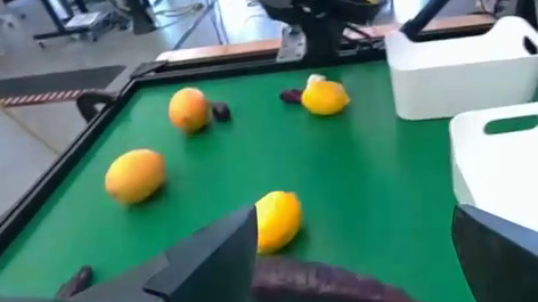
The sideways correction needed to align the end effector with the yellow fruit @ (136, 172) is twenty-three centimetres to the left.
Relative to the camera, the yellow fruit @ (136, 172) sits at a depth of forty-three centimetres.
